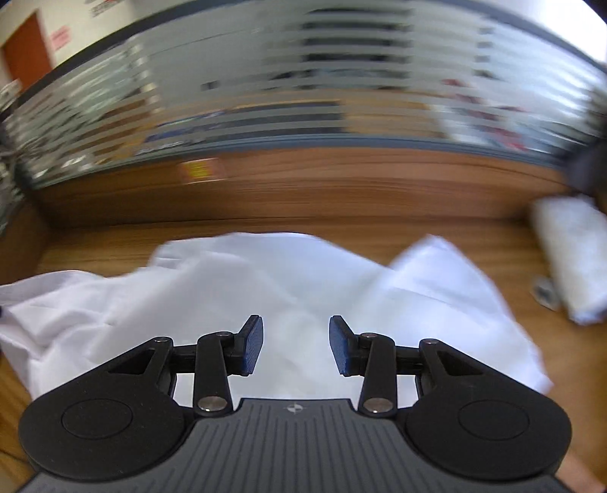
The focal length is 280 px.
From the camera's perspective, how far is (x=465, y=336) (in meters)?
0.289

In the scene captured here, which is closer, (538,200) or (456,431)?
(456,431)

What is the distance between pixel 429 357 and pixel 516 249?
0.408 m

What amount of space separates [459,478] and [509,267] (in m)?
0.413

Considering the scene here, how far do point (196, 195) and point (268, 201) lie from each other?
10.0 centimetres

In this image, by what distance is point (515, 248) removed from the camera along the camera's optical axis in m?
0.350

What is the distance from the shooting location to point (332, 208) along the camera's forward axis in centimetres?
39.0

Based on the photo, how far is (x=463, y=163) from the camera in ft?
1.029

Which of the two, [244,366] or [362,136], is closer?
[244,366]

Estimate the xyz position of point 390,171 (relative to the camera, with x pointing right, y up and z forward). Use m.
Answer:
(0.117, 0.119, 0.338)

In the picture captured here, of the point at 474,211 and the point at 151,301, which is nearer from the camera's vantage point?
the point at 151,301

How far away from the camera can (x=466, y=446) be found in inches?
1.55

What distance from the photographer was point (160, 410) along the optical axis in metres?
0.049

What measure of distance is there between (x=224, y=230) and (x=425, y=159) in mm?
301

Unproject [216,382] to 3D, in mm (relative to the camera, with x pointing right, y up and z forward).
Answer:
(-20, -29, 64)

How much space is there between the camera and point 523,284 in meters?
0.316

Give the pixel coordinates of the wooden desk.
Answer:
[493, 243]

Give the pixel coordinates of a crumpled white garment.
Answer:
(288, 288)

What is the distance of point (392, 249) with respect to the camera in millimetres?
378
